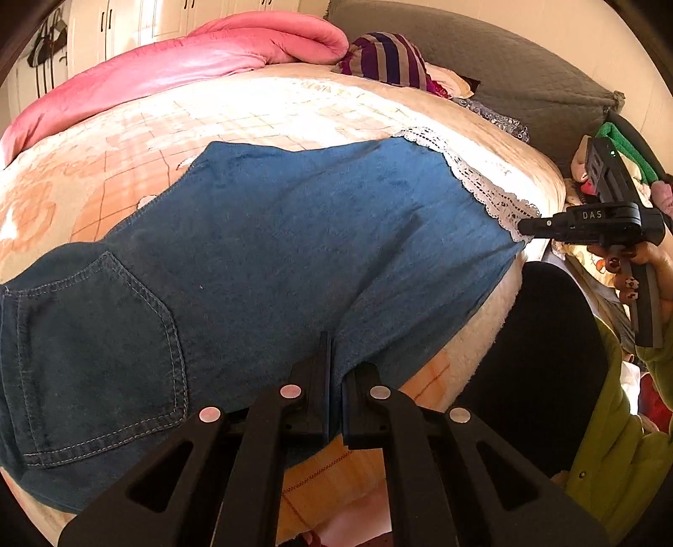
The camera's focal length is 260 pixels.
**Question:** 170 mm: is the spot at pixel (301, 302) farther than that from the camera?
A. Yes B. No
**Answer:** B

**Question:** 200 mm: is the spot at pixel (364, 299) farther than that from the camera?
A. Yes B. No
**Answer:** B

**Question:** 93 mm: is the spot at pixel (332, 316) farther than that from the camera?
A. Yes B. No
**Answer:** A

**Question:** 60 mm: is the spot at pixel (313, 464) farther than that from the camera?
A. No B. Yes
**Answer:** B

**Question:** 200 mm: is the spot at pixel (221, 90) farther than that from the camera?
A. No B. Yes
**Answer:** B

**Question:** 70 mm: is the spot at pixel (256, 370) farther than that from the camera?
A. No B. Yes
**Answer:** B

